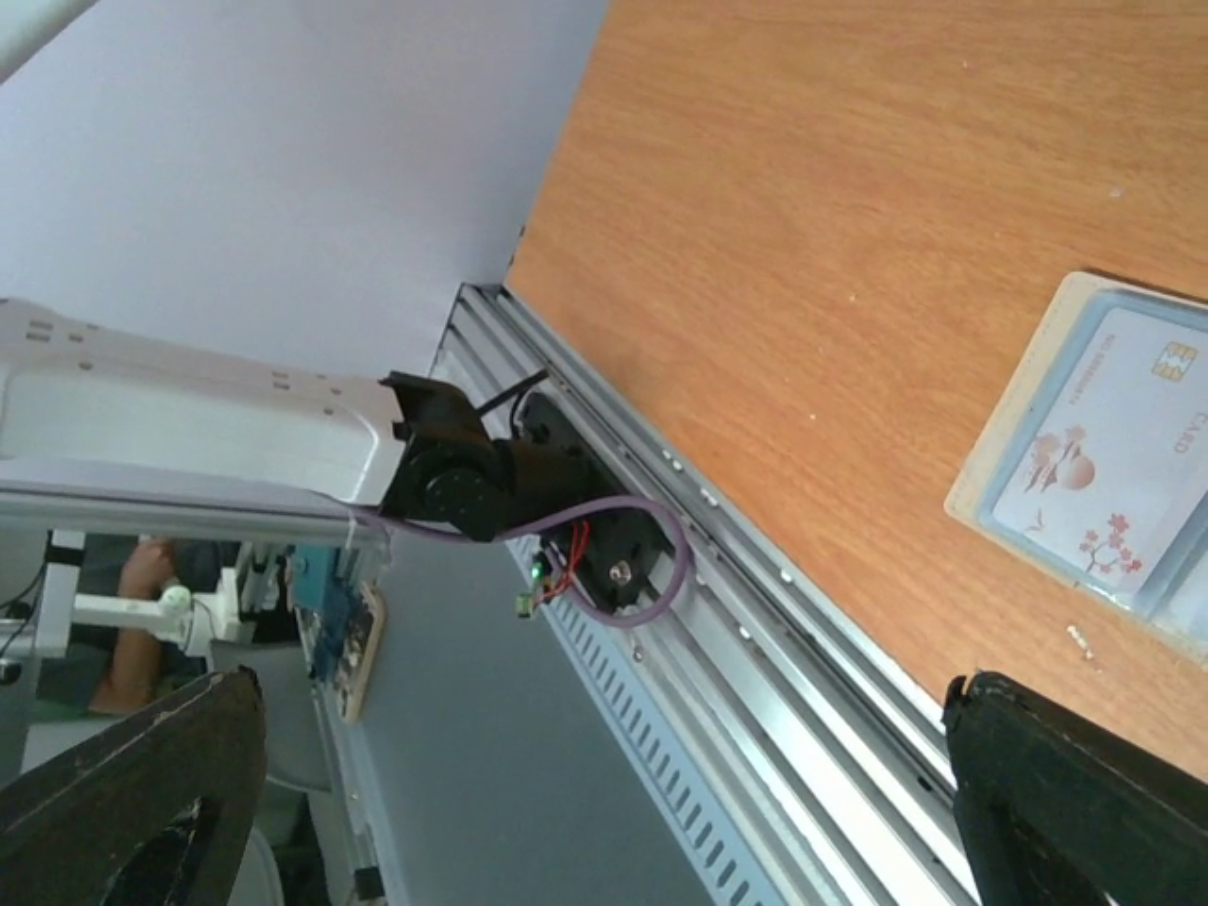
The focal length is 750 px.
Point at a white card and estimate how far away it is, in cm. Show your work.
Location: (1105, 489)
Edge pixels: (1064, 559), (1199, 330)
Size in pixels = √((1199 − 1064)² + (559 − 330)²) = 266 px
Actual size ≈ 8.6 cm
Distance = focal length × actual size / size in pixels = 750 × 8.6 / 266 = 24.2 cm
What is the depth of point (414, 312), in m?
0.748
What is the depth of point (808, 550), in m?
0.365
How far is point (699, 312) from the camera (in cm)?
45.5
